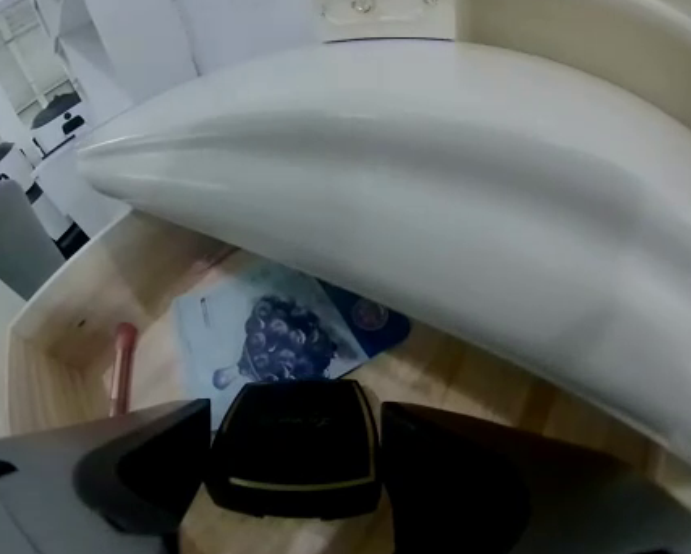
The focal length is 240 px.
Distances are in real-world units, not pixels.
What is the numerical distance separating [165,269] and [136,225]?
0.049m

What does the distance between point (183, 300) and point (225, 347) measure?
0.224 feet

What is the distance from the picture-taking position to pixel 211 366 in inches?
5.71

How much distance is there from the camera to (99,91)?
1.945 feet

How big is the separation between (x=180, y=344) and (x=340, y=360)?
0.123 metres

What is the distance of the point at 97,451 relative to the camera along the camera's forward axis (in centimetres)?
3.6

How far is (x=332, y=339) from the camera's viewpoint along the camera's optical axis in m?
0.155

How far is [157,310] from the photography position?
0.175 metres

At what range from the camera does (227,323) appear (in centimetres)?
16.6

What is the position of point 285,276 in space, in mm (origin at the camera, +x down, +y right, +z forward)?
(-1, -47, 188)

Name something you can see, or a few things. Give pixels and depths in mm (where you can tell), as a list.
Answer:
- printed packet [275, 334]: 159 mm
- open drawer [47, 324]
- black makeup compact [292, 436]: 91 mm
- pink stick [122, 362]: 144 mm

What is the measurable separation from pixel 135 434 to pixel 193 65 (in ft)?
3.188

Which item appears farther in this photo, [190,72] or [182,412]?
[190,72]

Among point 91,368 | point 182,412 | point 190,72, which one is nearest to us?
point 182,412

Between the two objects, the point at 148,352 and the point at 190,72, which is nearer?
the point at 148,352

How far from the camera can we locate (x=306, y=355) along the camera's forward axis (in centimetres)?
14.9

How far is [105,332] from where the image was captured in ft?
0.477

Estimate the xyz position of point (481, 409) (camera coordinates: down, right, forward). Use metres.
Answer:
(0.073, 0.079, 0.125)
